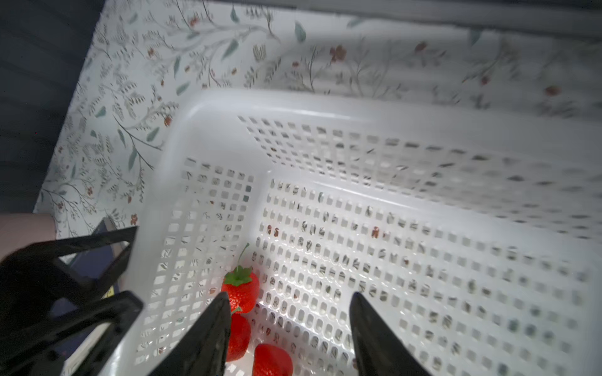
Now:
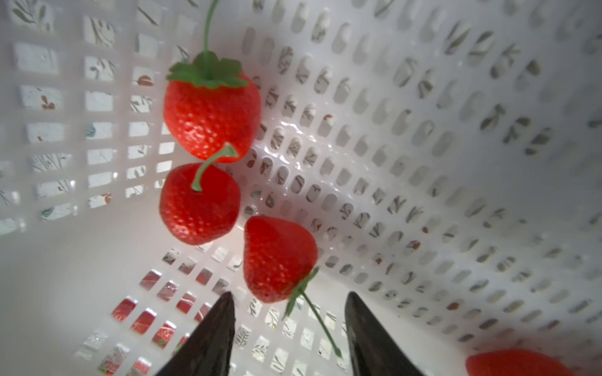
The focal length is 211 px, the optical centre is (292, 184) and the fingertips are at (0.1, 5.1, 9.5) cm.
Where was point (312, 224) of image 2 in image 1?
[290, 347]
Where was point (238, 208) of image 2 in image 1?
[249, 339]
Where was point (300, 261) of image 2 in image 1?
[282, 374]
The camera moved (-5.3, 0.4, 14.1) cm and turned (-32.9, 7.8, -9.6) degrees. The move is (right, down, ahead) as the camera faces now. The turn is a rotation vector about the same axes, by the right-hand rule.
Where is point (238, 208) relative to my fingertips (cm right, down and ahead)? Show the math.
Same point in image 1: (249, 339)
Lens distortion: small, but non-square pixels can throw off triangulation
Estimated depth ≈ 11.2 cm
Right of the camera = (x − centre x) × depth ÷ focal length = (238 − 292) × 11.2 ÷ 211 = -2.9 cm
Down from the camera = (y − centre y) × depth ÷ focal length = (208 − 184) × 11.2 ÷ 211 = 1.3 cm
Offset = (right, down, depth) − fingertips = (-2.9, 1.3, 11.2) − (0.1, 5.1, 9.5) = (-3.0, -3.8, 1.7) cm
Is that point where the fingertips would close? no
